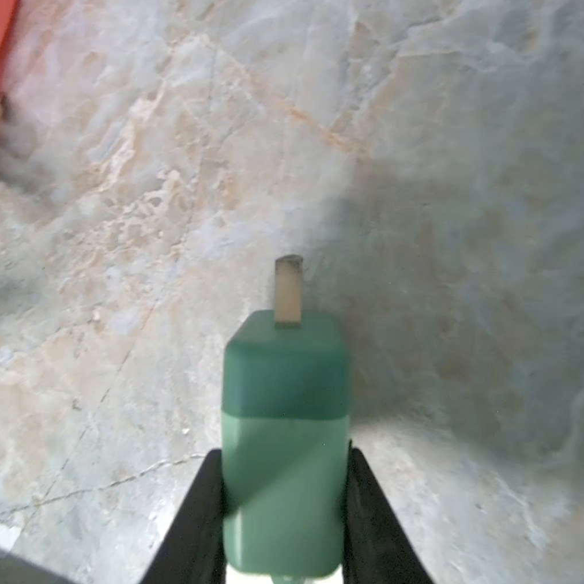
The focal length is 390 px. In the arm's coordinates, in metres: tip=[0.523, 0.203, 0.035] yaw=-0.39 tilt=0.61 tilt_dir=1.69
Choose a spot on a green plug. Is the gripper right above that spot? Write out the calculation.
Green plug: pixel (285, 422)
Going straight down, the gripper lands at: (277, 469)
Offset right in the picture ≈ 0.009 m
Offset up in the picture ≈ 0.018 m
Picture right, in the arm's axes = (cos(yaw), sin(yaw)) = (cos(-0.39), sin(-0.39)) = (0.925, -0.380)
Picture up, in the arm's axes = (-sin(yaw), cos(yaw)) = (0.380, 0.925)
Move = offset right × picture right + offset up × picture up = 0.009 × (0.925, -0.380) + 0.018 × (0.380, 0.925) = (0.015, 0.013) m
Target = tip + move = (0.523, 0.203) + (0.015, 0.013) = (0.538, 0.216) m
Distance to move = √(0.015² + 0.013²) = 0.01985 m
Lined up (within 0.02 m)? 0.01985 < 0.02, so yes
